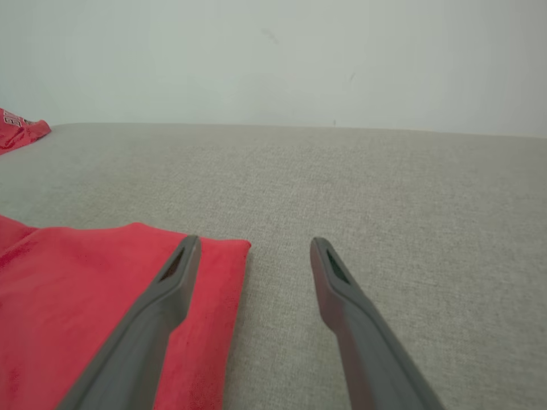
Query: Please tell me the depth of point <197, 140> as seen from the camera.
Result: Around 14.1 inches.
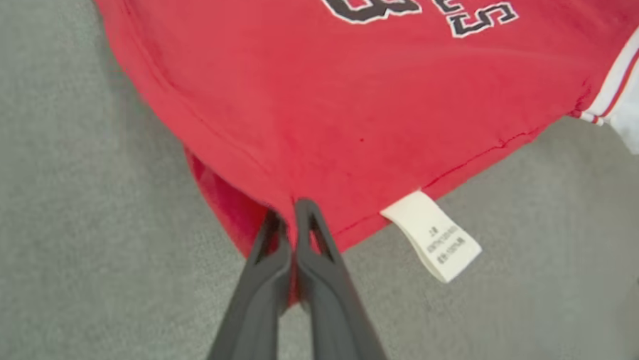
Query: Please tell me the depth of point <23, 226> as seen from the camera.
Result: Around 6.2 inches.
